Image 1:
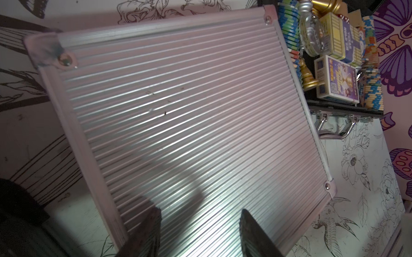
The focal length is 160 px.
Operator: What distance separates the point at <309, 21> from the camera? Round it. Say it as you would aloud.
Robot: Twenty-five centimetres.
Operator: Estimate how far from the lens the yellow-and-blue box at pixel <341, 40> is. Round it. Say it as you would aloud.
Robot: Twenty-seven centimetres.
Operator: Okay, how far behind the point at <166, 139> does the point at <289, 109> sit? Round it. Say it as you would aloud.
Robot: Six centimetres.
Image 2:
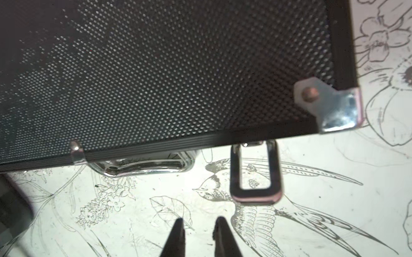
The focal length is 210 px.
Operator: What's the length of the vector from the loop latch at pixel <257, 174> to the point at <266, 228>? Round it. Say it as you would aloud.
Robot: Five centimetres.
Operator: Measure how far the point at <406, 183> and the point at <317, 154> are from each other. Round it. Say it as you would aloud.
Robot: Five centimetres.
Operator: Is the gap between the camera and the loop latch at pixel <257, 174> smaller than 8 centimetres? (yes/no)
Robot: No.
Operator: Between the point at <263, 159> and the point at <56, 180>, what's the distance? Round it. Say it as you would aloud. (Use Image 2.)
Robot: Twenty-four centimetres.
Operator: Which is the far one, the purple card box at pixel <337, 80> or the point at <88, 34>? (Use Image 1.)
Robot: The purple card box at pixel <337, 80>.
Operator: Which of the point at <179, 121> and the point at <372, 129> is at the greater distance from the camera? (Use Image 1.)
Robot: The point at <372, 129>.
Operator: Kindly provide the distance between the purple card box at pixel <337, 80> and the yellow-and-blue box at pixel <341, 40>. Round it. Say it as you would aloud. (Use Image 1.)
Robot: Seven centimetres.
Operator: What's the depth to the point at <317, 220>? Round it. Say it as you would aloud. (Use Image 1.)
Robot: Twenty-six centimetres.
